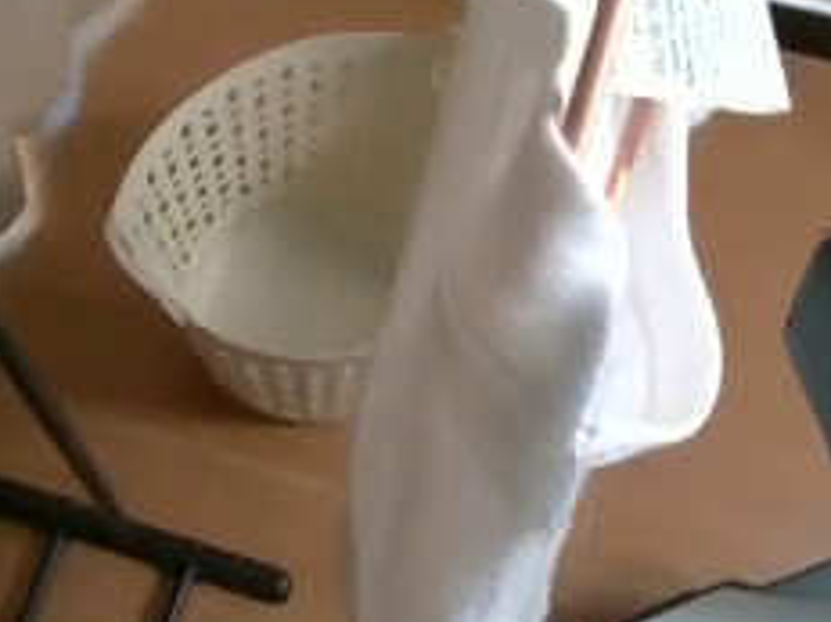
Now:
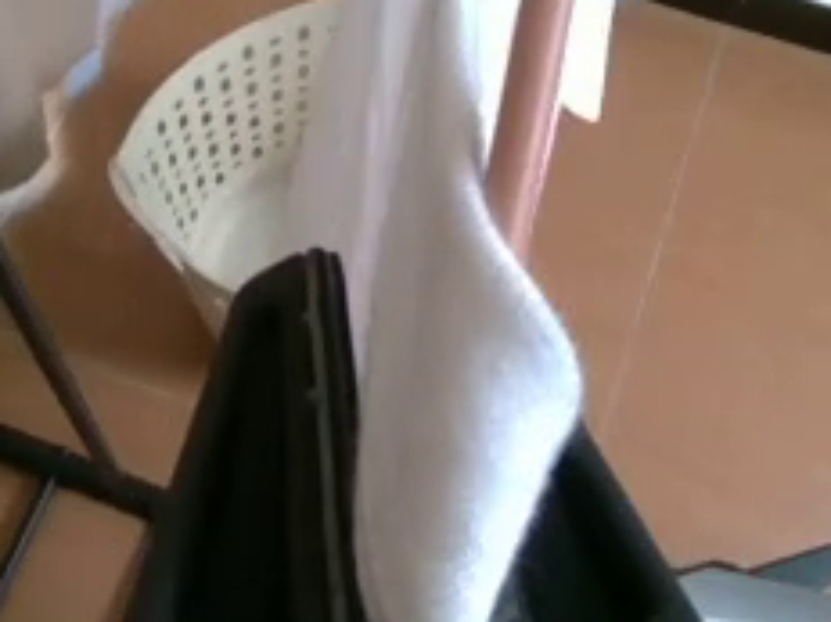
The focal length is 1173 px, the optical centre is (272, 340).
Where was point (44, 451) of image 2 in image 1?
[51, 503]
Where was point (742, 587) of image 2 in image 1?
[757, 605]
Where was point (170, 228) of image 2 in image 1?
[165, 277]
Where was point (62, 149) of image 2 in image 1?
[41, 192]
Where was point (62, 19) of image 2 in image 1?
[40, 69]
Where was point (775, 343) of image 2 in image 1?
[767, 348]
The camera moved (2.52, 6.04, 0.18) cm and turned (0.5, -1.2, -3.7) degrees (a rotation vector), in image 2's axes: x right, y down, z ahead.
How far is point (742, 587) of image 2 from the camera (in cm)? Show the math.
Same point in image 1: (757, 605)
Lens distortion: small
Without the rotation = (757, 605) rotated by (-0.5, 1.2, 3.7) degrees = (768, 650)
Parallax in y = 650 - 587 = 63 px
Pixels from centre = 650 - 340 = 310 px
Depth = (focal length × move down - pixels from centre × move ahead) / parallax = (1173 × 6.04 - 310 × 0.18) / 63 = (7084.92 - 55.8) / 63 = 7029.12 / 63 = 111.6 cm
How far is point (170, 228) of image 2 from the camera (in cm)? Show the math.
Same point in image 1: (165, 277)
Lens distortion: small
Without the rotation = (165, 277) rotated by (-0.5, 1.2, 3.7) degrees = (194, 281)
Parallax in y = 281 - 228 = 53 px
Pixels from centre = 281 - 340 = -59 px
Depth = (focal length × move down - pixels from centre × move ahead) / parallax = (1173 × 6.04 - (-59) × 0.18) / 53 = (7084.92 - (-10.62)) / 53 = 7095.54 / 53 = 133.9 cm
